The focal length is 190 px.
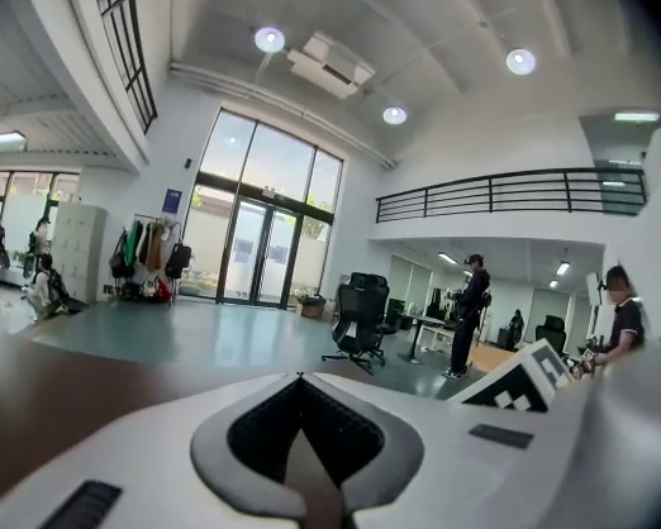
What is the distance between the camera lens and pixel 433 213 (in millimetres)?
4495

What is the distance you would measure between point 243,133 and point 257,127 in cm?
42.9

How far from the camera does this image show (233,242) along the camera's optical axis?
3939 mm

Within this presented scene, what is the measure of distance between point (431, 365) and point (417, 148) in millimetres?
5439

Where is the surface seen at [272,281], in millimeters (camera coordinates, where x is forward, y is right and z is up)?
(4574, -1418, -417)

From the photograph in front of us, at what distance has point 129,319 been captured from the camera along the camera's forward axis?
174.7 cm

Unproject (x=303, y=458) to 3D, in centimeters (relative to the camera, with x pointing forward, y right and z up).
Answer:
(25.8, -3.7, -36.6)

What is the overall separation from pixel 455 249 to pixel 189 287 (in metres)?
6.83

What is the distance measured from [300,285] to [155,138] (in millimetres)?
4798

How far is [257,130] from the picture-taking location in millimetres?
4043

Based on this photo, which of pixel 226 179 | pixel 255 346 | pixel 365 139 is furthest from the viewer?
pixel 365 139

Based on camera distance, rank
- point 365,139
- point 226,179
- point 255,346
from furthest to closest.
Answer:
point 365,139
point 226,179
point 255,346

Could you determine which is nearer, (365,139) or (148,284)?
(148,284)

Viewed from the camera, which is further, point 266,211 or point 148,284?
point 266,211

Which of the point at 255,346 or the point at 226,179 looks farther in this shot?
the point at 226,179

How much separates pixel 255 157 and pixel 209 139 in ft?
3.70

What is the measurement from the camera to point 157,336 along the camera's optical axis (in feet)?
5.53

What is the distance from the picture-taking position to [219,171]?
3.60m

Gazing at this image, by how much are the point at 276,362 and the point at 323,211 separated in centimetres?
422.0

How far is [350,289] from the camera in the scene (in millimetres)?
2006

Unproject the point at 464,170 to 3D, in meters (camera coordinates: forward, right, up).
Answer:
(3.902, 3.119, 2.188)

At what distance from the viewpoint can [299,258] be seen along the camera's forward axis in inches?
195.22

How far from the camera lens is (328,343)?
297.8cm
